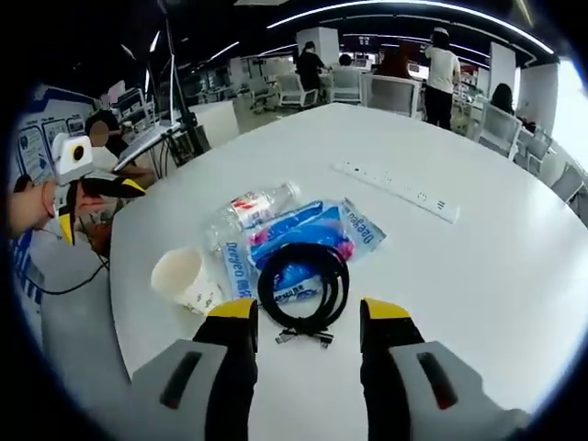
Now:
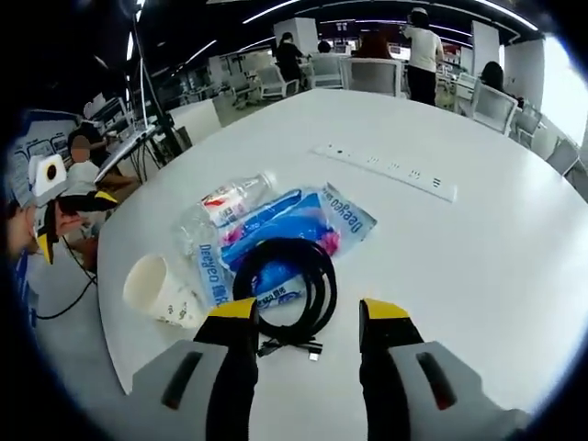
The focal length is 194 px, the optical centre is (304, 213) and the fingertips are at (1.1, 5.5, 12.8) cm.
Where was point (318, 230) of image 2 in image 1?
[336, 238]
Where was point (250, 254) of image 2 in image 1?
[274, 254]
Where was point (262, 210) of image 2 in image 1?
[287, 217]
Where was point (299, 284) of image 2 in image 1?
[316, 283]
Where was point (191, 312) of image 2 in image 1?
[215, 302]
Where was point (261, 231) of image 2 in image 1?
[286, 236]
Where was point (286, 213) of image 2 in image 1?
[309, 222]
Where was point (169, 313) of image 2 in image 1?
[197, 301]
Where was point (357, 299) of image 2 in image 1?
[358, 298]
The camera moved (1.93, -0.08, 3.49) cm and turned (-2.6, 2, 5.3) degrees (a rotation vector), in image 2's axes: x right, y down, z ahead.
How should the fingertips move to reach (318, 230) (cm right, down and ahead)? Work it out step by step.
Match in image 1: (336, 238)
Lens distortion: small
Without the rotation = (336, 238) rotated by (2.6, -2, -5.3) degrees = (331, 226)
Shift in x = 331 - 318 = 13 px
Pixels from centre = 331 - 304 = 27 px
Depth = (focal length * move right - pixels from centre * move ahead) / shift = (194 * 1.93 - 27 * 3.49) / 13 = (374.42 - 94.23) / 13 = 280.19 / 13 = 21.6 cm
Right of the camera = (x - centre x) * depth / focal length = (318 - 304) * 21.6 / 194 = 1.6 cm
Down from the camera = (y - centre y) * depth / focal length = (230 - 213) * 21.6 / 194 = 1.9 cm
Offset = (right, down, depth) - fingertips = (1.6, 1.9, 21.6) - (1.1, 5.5, 12.8) = (0.5, -3.6, 8.8) cm
Would the fingertips close on that exact spot? no
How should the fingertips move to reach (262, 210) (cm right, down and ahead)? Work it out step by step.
Match in image 1: (287, 217)
Lens distortion: small
Without the rotation = (287, 217) rotated by (2.6, -2, -5.3) degrees = (280, 210)
Shift in x = 280 - 262 = 18 px
Pixels from centre = 280 - 304 = -24 px
Depth = (focal length * move right - pixels from centre * move ahead) / shift = (194 * 1.93 - (-24) * 3.49) / 18 = (374.42 - (-83.76)) / 18 = 458.18 / 18 = 25.5 cm
Right of the camera ~ -5.7 cm
Down from the camera ~ -0.4 cm
Offset = (right, down, depth) - fingertips = (-5.7, -0.4, 25.5) - (1.1, 5.5, 12.8) = (-6.8, -5.9, 12.7) cm
Would the fingertips close on that exact spot? no
